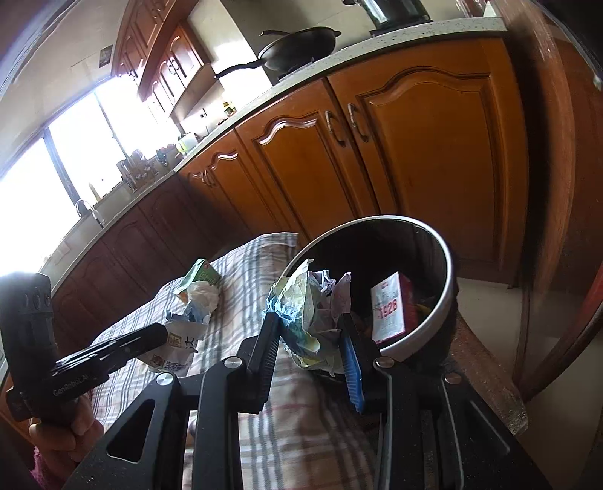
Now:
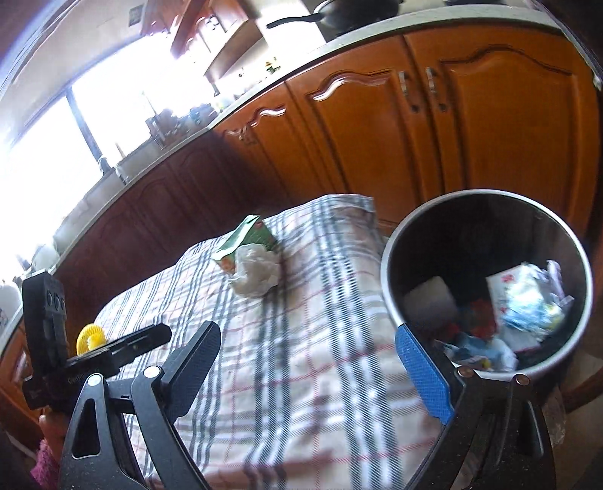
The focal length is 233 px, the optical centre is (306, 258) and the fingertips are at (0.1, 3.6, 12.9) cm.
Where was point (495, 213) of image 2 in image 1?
[383, 235]
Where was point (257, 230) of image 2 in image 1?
[204, 270]
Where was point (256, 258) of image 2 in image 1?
[200, 291]
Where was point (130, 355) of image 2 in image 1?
[121, 359]
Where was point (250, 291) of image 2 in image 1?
[197, 315]
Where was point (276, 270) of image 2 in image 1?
[214, 298]
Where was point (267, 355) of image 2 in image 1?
[208, 357]
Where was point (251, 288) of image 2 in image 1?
[198, 313]
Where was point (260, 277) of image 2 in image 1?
[204, 305]
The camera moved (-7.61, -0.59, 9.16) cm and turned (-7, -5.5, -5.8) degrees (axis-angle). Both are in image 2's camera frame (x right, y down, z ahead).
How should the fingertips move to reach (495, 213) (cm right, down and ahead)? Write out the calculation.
Match in image 1: (383, 235)
Lens distortion: too large to triangulate
Depth ≈ 19.1 cm
Right of the camera ≈ 21.0 cm
Down from the camera ≈ -5.0 cm
Offset = (right, down, depth) - fingertips = (21.0, -5.0, 19.1) - (0.1, 3.6, 12.9) = (20.9, -8.6, 6.2) cm
Between the fingers? no
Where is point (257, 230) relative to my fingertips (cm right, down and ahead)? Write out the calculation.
Match in image 1: (204, 270)
Lens distortion: too large to triangulate
Depth ≈ 31.0 cm
Right of the camera ≈ -6.7 cm
Down from the camera ≈ -3.8 cm
Offset = (right, down, depth) - fingertips = (-6.7, -3.8, 31.0) - (0.1, 3.6, 12.9) = (-6.8, -7.4, 18.1) cm
Between the fingers? no
